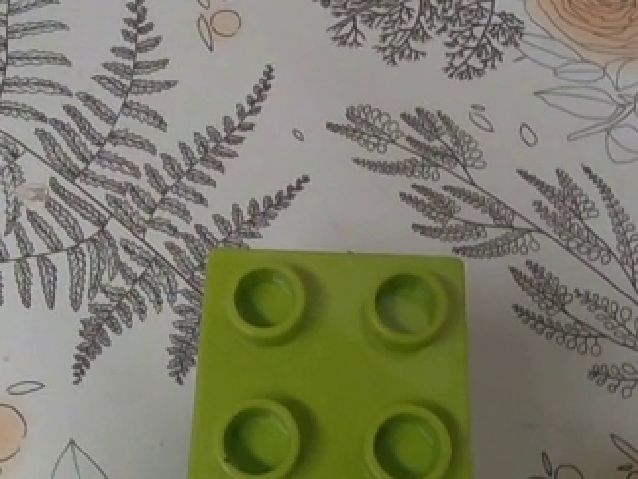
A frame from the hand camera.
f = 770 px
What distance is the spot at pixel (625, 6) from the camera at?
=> Looking through the camera, the spot at pixel (625, 6) is about 179 mm away.
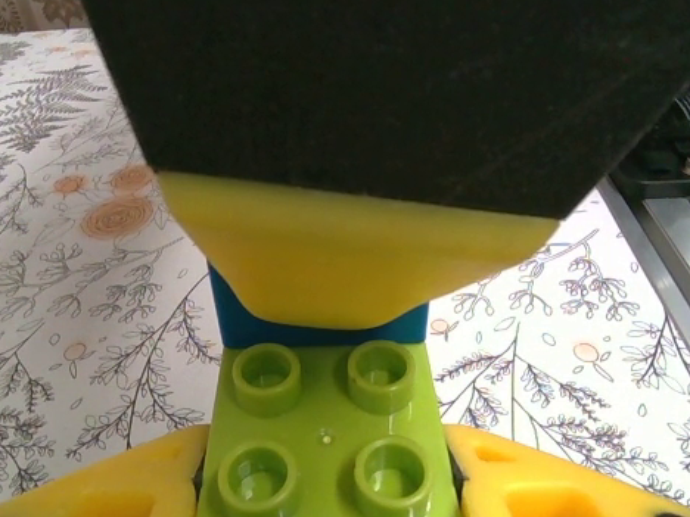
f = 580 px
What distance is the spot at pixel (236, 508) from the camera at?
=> Looking through the camera, the spot at pixel (236, 508) is about 64 mm away.
